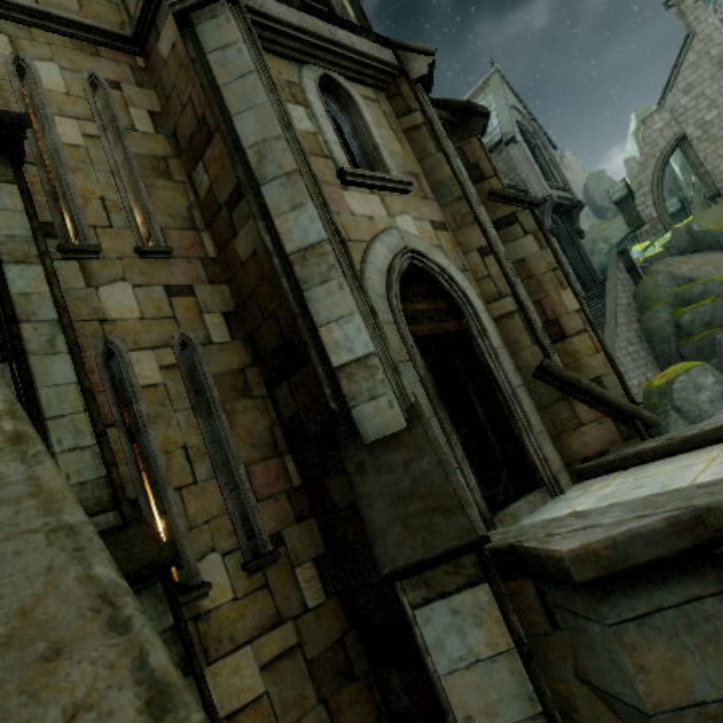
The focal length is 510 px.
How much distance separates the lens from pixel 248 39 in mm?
6492

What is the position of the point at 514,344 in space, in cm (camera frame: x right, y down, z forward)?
(238, -25, 809)

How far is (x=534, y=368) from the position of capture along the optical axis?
7999mm

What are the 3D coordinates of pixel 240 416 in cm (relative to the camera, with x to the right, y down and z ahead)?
(-161, 74, 675)

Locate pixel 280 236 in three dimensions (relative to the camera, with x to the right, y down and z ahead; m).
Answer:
(-0.91, -1.38, 5.75)

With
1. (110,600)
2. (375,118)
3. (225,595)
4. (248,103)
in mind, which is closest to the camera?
(110,600)

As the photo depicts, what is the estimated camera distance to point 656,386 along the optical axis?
17904 millimetres

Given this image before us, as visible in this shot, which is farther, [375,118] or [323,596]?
[375,118]

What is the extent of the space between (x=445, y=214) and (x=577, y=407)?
3.72 meters

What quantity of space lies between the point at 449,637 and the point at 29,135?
7.58 meters

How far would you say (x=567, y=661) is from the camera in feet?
14.3

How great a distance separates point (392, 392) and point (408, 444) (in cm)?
58

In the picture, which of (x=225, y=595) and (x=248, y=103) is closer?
(x=225, y=595)

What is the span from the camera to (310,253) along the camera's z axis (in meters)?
5.68

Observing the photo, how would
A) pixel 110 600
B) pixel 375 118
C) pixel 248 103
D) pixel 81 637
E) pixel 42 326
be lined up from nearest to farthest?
pixel 81 637, pixel 110 600, pixel 42 326, pixel 248 103, pixel 375 118

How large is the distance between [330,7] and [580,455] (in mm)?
8713

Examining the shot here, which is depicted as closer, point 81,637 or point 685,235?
point 81,637

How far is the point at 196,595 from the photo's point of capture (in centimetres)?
536

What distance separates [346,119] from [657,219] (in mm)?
31340

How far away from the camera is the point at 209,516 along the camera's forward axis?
5924mm

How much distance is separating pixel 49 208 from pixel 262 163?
279 centimetres

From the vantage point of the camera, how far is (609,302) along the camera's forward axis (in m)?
24.4

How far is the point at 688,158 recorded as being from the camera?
31.9 metres
